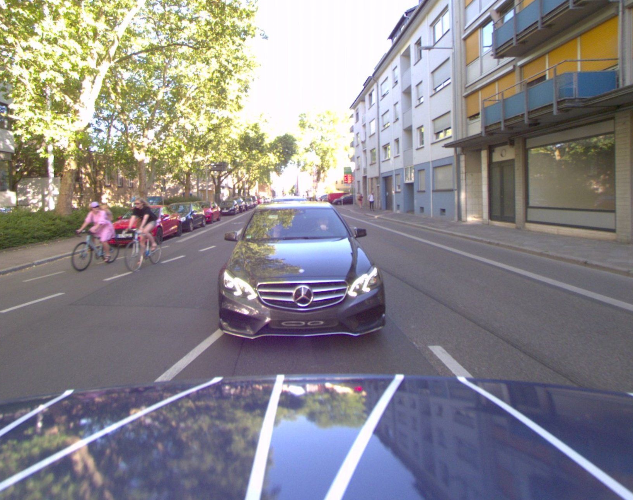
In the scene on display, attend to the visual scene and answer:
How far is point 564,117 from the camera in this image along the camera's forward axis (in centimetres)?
962

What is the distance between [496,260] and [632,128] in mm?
4730

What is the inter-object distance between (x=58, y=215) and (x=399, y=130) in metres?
22.7

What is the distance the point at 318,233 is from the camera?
18.6ft

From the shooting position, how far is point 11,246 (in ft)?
33.8

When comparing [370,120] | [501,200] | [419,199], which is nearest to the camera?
[501,200]

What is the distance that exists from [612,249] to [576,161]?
16.6 ft

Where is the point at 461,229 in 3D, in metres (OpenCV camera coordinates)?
(6.03, -0.97, 15.70)

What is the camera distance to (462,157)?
57.3 feet

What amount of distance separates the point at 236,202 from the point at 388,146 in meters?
14.8

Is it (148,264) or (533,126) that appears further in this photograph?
(533,126)

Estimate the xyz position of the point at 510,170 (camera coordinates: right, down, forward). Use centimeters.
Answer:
(746, -317, 1426)

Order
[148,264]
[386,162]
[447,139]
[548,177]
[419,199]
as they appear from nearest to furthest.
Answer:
[148,264] → [548,177] → [447,139] → [419,199] → [386,162]

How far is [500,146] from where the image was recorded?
579 inches

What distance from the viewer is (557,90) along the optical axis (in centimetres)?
952

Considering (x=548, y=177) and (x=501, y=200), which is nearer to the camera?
(x=548, y=177)

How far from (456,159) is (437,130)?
141 inches

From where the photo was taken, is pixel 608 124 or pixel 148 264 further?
pixel 608 124

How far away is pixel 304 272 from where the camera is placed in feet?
12.5

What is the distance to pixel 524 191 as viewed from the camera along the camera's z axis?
13567 mm

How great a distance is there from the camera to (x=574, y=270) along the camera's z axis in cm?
852

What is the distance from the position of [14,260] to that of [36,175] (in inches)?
1488

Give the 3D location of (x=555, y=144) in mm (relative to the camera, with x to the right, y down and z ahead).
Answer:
(7647, -3487, 11898)
